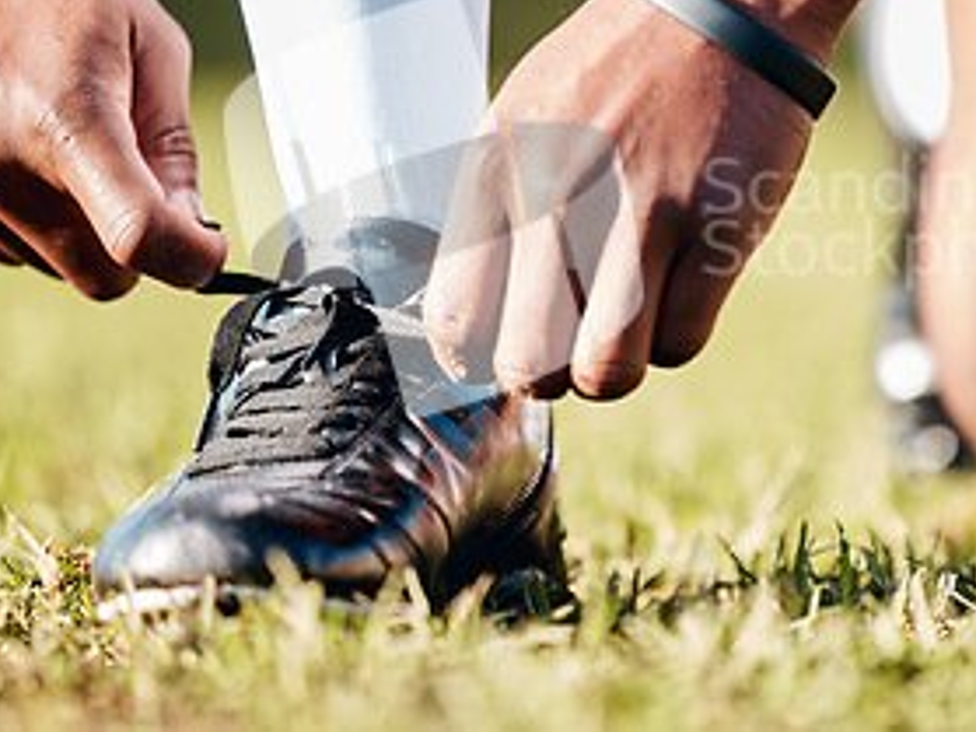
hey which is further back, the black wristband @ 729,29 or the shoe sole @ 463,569 My answer is the shoe sole.
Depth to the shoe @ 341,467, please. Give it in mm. The camera is 902 millimeters from the shoe @ 341,467.
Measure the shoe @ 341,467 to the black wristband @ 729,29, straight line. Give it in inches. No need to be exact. It's about 9 inches.
